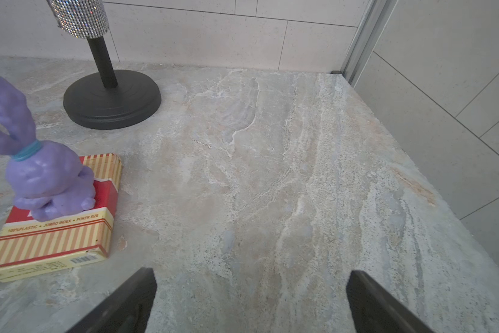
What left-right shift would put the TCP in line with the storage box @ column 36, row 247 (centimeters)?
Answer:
16 centimeters to the left
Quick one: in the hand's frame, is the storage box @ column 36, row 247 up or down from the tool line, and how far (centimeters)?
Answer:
3 centimeters down
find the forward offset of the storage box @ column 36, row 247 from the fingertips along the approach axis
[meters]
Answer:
0.04 meters
